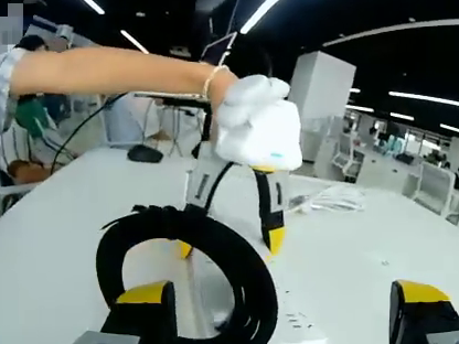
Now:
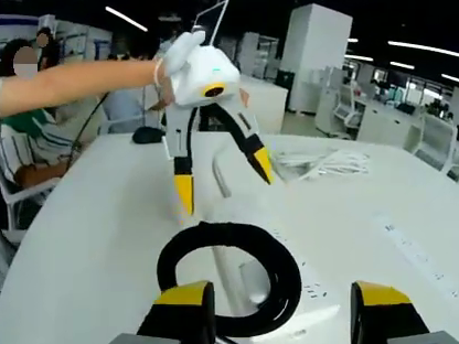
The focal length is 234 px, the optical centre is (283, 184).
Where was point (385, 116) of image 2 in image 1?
[384, 165]
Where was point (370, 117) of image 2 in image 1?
[368, 166]
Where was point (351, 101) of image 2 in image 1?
[350, 150]
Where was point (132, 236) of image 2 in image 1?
hidden
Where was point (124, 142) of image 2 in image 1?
[118, 158]
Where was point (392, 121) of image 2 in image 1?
[390, 170]
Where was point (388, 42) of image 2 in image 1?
[389, 92]
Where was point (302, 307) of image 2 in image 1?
[281, 336]
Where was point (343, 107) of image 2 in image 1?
[342, 156]
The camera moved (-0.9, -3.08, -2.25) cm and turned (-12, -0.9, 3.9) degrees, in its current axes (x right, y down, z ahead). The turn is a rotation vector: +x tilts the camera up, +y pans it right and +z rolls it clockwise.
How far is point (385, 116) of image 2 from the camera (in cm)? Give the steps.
In image 1: (384, 165)
Lens distortion: too large to triangulate
Estimated depth ≈ 252.1 cm
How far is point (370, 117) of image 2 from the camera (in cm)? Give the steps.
In image 1: (368, 166)
Lens distortion: too large to triangulate
Estimated depth ≈ 275.1 cm
